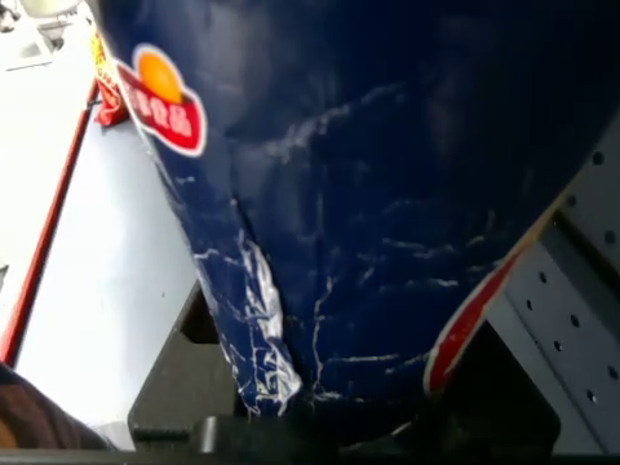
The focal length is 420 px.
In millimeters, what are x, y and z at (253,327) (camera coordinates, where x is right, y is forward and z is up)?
(-9, 63, -14)

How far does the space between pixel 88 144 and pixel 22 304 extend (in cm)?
16.5

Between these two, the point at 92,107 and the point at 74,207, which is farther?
the point at 92,107

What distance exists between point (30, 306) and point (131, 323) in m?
0.069

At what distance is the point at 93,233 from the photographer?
0.960 ft

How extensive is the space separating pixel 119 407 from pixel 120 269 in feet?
0.302

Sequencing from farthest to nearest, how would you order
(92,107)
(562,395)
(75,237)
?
(92,107)
(75,237)
(562,395)

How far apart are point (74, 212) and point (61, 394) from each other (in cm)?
14.1

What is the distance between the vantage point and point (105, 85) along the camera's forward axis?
1.305 feet

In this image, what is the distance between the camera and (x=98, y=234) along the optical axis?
0.957 ft

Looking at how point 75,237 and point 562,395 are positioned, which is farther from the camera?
point 75,237

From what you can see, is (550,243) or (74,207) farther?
(74,207)

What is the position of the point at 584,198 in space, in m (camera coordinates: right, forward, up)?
(0.122, 0.195, 0.015)

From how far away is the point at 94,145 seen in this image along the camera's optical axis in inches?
14.16

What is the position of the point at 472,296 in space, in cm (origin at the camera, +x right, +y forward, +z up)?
(2.3, 6.2, -0.9)

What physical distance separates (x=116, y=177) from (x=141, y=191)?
3.0 centimetres

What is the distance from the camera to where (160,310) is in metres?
0.252

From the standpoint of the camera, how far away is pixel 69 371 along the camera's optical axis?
0.227m

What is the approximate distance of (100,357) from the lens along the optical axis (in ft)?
0.763

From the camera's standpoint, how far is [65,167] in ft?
1.108

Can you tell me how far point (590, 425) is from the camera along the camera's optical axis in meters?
0.204

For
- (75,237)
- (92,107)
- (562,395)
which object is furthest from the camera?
(92,107)

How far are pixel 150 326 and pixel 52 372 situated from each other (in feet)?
0.188
